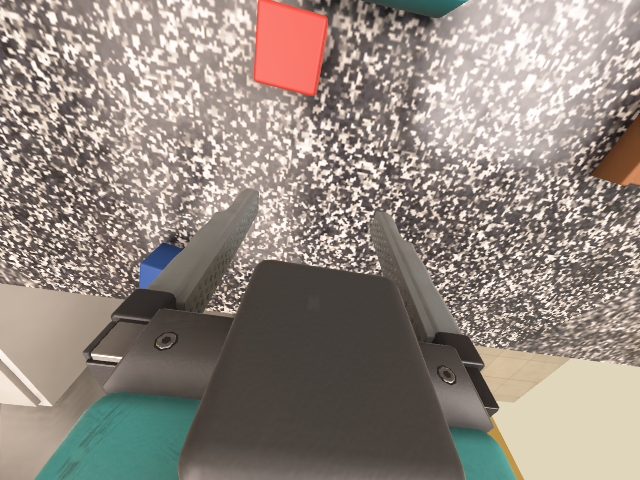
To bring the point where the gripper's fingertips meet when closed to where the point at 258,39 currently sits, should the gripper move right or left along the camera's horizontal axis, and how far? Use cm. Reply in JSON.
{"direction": "left", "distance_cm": 4.3}

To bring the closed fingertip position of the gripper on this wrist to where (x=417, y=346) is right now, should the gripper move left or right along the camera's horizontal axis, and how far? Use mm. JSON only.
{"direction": "right", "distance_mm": 18}

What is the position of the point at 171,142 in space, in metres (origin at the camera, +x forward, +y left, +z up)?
(0.261, 0.163, 0.107)

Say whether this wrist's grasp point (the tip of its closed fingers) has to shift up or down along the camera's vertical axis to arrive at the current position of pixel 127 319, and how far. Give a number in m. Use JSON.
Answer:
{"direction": "down", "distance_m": 0.042}

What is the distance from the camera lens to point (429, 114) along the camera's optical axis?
24.1 centimetres

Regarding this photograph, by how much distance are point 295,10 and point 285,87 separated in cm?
4.6

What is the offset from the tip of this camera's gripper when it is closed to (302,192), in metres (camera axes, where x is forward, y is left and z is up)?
(0.121, 0.019, 0.038)

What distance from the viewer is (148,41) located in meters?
0.21

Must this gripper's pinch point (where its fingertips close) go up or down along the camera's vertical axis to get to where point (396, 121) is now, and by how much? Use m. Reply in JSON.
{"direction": "up", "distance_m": 0.103}

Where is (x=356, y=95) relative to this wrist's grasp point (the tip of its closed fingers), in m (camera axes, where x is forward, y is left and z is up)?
(0.066, -0.038, 0.122)

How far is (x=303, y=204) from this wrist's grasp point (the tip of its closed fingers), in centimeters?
13.3

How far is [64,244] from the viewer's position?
0.34m

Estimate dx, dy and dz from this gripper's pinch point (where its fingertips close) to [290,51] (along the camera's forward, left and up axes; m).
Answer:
(0.010, 0.020, 0.121)

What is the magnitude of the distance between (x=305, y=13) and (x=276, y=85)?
0.05 m

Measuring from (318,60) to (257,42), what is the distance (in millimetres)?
46

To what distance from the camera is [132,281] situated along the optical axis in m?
0.37

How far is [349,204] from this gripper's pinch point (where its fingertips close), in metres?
0.14

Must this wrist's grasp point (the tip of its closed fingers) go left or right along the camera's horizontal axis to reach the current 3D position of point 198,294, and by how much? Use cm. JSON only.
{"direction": "left", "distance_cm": 4.1}

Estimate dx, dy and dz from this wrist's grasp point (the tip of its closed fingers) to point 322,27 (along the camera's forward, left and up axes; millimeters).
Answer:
(2, -4, 132)

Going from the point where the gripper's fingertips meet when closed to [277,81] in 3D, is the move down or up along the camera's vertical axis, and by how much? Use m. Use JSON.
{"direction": "up", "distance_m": 0.105}
